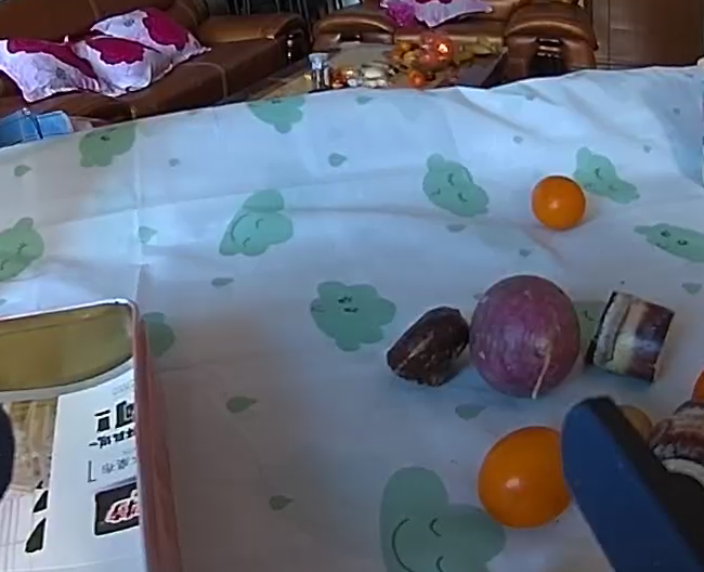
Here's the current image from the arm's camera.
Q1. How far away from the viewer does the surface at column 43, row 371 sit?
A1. roughly 29.3 centimetres

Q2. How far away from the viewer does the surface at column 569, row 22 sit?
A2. roughly 318.9 centimetres

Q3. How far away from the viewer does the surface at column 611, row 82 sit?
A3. roughly 52.6 centimetres

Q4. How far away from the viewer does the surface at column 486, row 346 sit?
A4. roughly 26.9 centimetres

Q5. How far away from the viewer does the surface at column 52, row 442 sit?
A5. roughly 26.6 centimetres

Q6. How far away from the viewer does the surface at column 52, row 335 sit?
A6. roughly 28.5 centimetres

